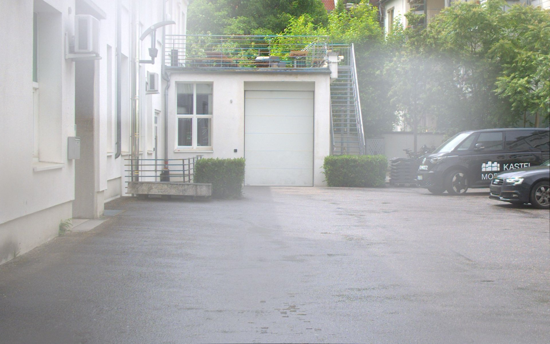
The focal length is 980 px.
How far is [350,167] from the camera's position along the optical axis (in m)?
31.8

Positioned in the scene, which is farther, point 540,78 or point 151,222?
point 540,78

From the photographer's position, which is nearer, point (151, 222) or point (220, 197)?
point (151, 222)

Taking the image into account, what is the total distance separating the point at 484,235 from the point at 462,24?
87.7 ft

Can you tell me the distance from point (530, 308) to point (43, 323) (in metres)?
4.04

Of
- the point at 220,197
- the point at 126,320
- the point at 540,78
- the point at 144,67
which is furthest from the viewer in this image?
the point at 540,78

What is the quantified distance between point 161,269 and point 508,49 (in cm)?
3051

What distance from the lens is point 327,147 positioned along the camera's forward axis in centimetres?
3380

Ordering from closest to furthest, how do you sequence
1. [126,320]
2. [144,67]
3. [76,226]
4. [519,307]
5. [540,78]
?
1. [126,320]
2. [519,307]
3. [76,226]
4. [144,67]
5. [540,78]

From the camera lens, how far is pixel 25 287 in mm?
9300

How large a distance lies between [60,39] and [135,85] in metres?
11.3

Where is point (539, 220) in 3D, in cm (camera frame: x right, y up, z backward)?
(480, -93, -1768)

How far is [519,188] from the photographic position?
2223 cm

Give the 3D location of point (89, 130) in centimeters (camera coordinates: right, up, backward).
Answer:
(-315, 64, -1682)

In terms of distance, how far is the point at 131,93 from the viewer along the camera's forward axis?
2489 centimetres

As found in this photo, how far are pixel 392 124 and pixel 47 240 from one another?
109ft

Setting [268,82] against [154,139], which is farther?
[268,82]

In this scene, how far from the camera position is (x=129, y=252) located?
12.1m

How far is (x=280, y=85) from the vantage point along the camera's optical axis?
34.3m

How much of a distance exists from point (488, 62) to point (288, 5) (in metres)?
27.0

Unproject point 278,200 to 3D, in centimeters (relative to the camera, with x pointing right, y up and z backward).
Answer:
(12, -71, -2204)

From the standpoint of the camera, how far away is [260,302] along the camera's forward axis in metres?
8.52

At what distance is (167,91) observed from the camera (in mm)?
32502
